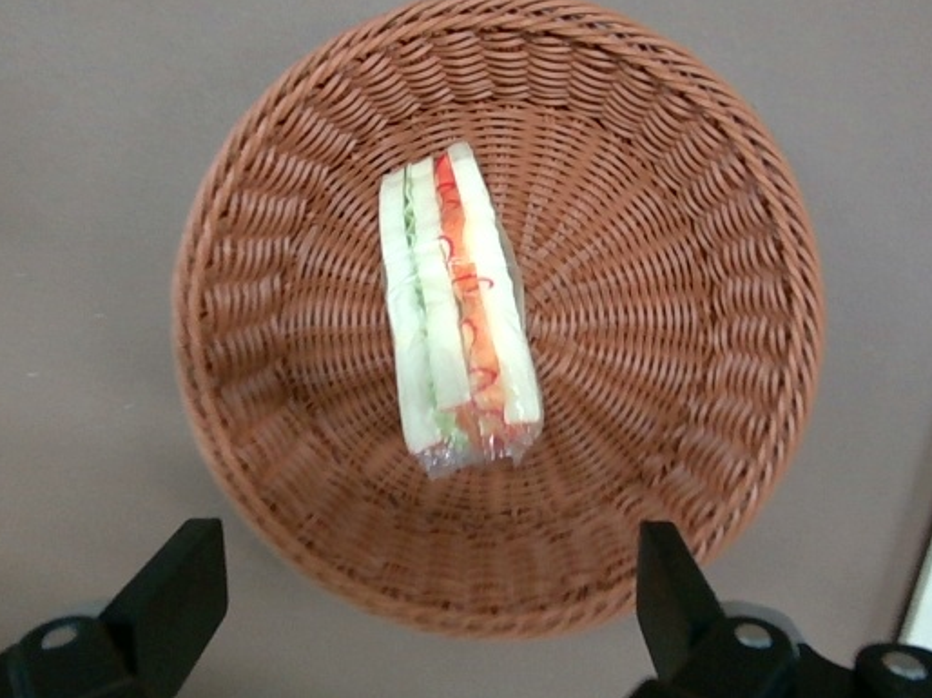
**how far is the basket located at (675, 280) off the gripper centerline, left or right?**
0.107 metres to the right

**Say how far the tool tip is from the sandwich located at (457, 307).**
0.123 metres

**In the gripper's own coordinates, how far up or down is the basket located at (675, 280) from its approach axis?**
0.033 metres up

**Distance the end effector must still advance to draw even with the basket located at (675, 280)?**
0.199 metres

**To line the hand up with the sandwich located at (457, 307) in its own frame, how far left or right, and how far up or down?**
0.001 metres to the right and 0.033 metres up

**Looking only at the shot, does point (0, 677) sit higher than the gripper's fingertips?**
no

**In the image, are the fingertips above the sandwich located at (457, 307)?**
no

